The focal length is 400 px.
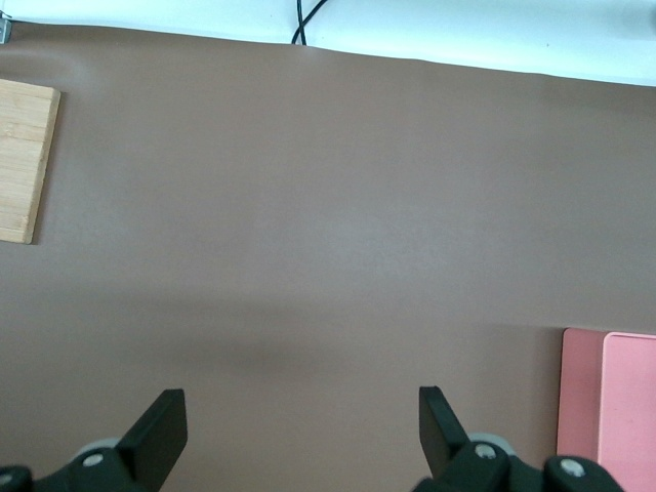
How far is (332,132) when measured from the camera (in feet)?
2.018

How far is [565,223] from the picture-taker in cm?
61.2

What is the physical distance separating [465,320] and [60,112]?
27.61 inches

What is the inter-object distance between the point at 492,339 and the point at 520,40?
0.472 meters

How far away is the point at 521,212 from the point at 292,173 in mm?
359

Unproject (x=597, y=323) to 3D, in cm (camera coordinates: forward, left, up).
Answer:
(60.4, -41.0, -11.7)

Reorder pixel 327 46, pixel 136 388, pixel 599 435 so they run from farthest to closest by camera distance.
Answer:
pixel 327 46
pixel 136 388
pixel 599 435

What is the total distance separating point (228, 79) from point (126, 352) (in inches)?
17.49

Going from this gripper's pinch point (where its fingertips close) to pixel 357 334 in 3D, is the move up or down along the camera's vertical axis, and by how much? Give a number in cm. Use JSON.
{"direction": "down", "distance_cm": 7.1}

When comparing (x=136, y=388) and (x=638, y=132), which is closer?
(x=136, y=388)

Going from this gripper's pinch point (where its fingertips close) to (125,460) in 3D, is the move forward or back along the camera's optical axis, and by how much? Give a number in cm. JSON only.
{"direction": "back", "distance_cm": 5.3}

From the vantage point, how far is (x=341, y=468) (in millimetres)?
583

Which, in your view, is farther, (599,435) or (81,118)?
(81,118)

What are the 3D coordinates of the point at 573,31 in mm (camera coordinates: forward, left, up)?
(623, -385, 343)

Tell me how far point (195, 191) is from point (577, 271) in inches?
23.68

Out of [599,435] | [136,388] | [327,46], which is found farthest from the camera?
[327,46]

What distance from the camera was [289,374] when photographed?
0.591 m

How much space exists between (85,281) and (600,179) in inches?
31.85

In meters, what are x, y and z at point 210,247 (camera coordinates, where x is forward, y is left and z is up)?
(0.601, 0.182, 0.000)

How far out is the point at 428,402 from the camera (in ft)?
0.442

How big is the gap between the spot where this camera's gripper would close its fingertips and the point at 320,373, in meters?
0.447

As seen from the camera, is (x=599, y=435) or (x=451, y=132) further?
(x=451, y=132)

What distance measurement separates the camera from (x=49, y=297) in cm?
59.1

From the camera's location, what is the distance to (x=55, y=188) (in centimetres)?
60.2

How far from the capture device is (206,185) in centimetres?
60.7

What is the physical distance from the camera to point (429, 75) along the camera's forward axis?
2.043 ft

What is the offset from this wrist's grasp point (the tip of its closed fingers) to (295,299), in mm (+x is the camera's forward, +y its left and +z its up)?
(435, 42, -19)
